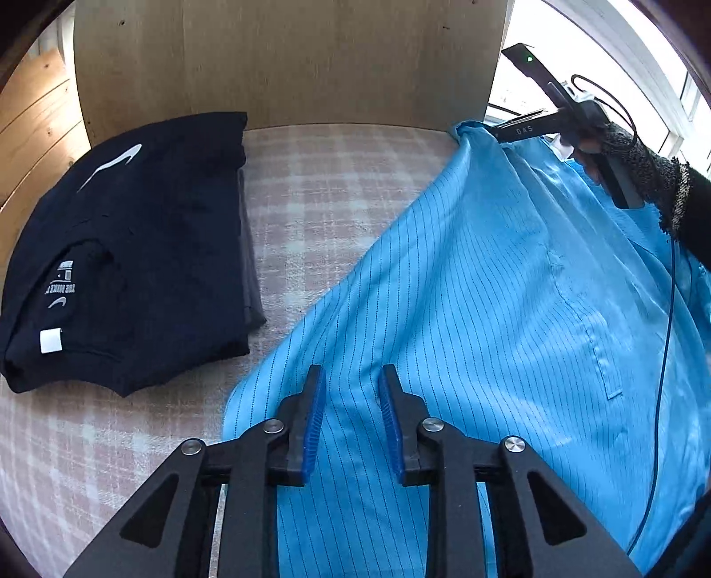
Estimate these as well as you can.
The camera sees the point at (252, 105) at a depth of 0.240 m.
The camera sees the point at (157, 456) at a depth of 0.106 m.
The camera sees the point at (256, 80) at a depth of 0.216 m.
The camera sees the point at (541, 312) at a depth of 0.155 m.
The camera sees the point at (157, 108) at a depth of 0.205 m.
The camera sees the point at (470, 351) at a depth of 0.137 m.
